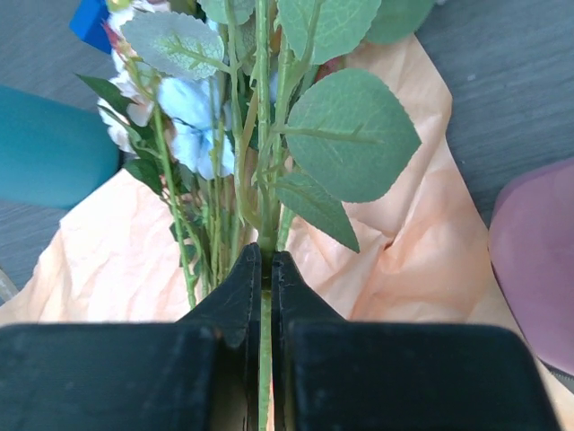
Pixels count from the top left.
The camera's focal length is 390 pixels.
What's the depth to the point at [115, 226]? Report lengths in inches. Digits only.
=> 13.8
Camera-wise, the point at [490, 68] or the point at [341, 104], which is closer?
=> point at [341, 104]
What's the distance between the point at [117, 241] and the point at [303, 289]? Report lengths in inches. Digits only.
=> 11.5
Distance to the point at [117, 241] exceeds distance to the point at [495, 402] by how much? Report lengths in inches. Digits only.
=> 12.5
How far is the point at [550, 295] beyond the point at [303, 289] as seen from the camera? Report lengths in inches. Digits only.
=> 1.2
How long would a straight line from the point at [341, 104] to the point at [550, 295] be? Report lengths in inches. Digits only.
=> 3.9
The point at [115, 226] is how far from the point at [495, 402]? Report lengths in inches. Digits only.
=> 14.3
